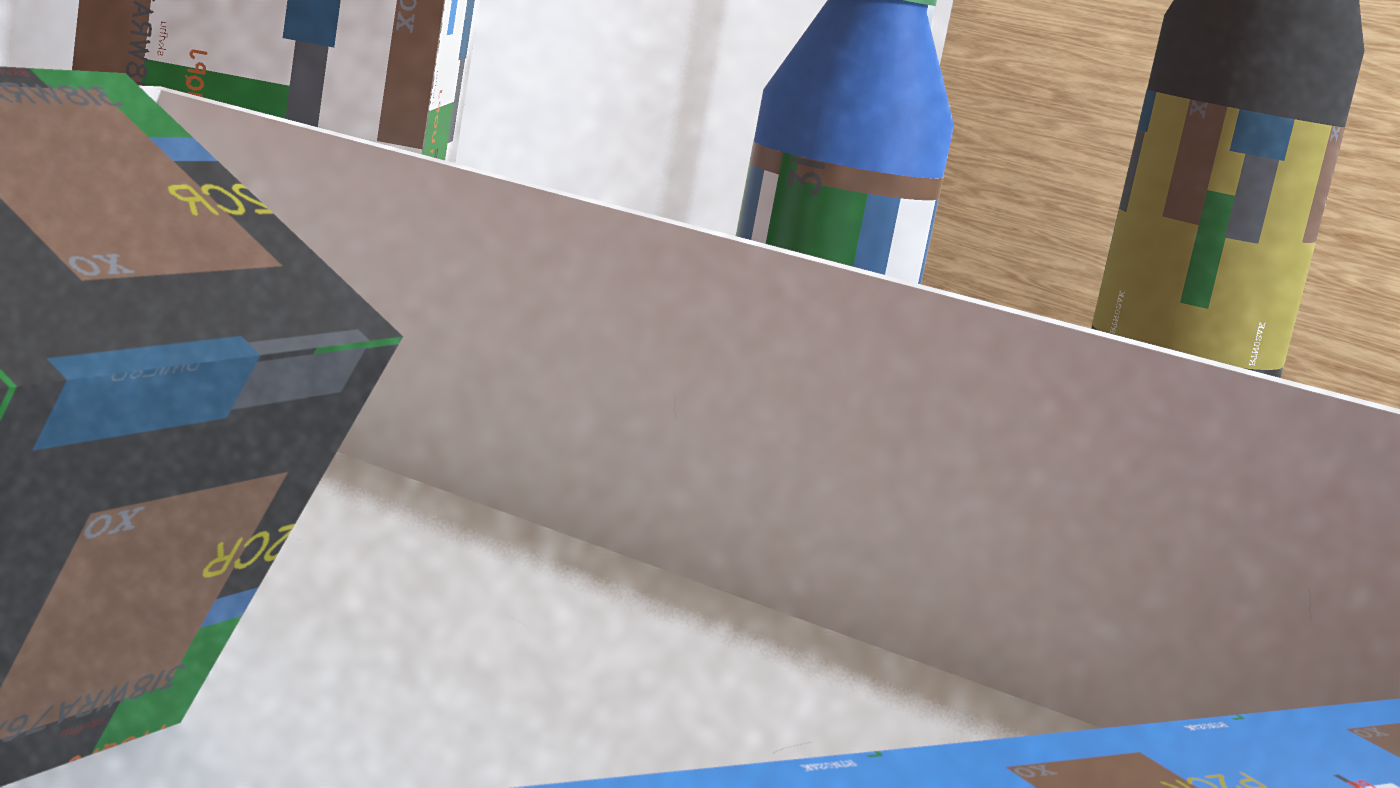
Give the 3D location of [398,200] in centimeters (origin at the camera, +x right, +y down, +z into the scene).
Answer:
(-6.8, -4.3, 41.9)

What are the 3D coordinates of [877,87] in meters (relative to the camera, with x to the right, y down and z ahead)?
(0.046, -0.079, 0.482)

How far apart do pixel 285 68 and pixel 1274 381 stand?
0.911ft

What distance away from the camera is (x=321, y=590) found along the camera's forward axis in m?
0.348

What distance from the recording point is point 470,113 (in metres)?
3.395

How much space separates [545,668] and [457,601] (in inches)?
1.27

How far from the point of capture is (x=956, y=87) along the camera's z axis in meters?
4.226

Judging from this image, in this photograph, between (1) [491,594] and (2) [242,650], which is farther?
(1) [491,594]

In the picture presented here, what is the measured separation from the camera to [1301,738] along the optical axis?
0.818 ft

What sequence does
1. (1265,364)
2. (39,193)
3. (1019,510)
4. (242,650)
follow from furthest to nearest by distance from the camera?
(1265,364) → (1019,510) → (242,650) → (39,193)

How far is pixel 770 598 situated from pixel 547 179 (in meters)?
3.226

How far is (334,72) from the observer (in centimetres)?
49.0

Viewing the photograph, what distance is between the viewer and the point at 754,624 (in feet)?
1.222

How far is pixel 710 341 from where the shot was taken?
384 millimetres

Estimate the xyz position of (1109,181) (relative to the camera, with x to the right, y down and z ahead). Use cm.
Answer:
(86.6, -44.9, 394.6)

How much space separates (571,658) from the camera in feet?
1.106

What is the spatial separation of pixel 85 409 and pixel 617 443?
195 mm

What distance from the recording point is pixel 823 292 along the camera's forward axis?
37.0cm

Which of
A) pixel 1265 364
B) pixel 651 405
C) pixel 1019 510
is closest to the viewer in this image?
pixel 1019 510

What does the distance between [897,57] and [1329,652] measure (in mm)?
214

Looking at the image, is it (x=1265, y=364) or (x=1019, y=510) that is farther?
(x=1265, y=364)

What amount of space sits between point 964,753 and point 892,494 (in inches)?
5.76

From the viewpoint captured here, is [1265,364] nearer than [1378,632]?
No
